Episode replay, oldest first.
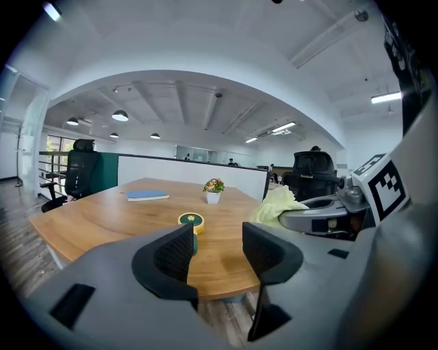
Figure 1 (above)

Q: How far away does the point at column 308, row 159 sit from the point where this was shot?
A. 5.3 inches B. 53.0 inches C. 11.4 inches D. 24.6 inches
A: D.
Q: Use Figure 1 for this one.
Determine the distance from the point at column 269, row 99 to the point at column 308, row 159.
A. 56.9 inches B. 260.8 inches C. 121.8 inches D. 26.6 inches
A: A.
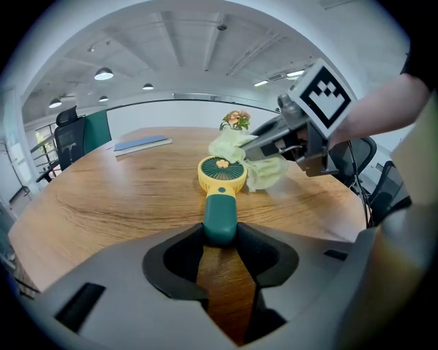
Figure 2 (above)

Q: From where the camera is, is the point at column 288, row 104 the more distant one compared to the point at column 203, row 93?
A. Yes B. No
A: B.
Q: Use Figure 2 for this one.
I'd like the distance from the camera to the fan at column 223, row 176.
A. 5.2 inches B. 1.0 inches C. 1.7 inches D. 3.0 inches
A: A.
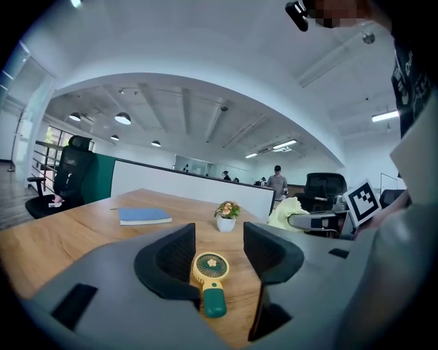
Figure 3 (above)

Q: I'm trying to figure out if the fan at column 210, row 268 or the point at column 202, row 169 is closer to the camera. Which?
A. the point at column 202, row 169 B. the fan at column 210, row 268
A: B.
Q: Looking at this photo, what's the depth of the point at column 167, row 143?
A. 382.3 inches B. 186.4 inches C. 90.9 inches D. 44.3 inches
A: B.
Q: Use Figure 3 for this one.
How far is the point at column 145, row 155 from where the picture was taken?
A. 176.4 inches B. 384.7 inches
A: A.
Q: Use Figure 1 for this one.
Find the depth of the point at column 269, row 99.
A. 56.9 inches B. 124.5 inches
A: A.
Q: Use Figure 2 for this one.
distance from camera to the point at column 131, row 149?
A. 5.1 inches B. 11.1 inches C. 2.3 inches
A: B.
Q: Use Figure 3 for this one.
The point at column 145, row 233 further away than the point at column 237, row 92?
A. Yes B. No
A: B.
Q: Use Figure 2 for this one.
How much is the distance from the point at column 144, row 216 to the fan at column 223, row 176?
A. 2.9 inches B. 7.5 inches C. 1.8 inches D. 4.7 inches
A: D.
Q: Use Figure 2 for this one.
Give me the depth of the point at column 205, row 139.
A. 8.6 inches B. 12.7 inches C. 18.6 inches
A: C.
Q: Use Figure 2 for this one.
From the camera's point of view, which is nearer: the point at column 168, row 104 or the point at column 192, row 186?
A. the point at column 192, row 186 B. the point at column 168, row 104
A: A.
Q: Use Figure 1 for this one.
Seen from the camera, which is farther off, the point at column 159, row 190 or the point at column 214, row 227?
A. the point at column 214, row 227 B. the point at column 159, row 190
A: B.
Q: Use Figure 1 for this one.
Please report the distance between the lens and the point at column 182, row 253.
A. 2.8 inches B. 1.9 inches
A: A.
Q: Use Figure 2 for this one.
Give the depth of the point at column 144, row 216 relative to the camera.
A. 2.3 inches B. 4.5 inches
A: B.
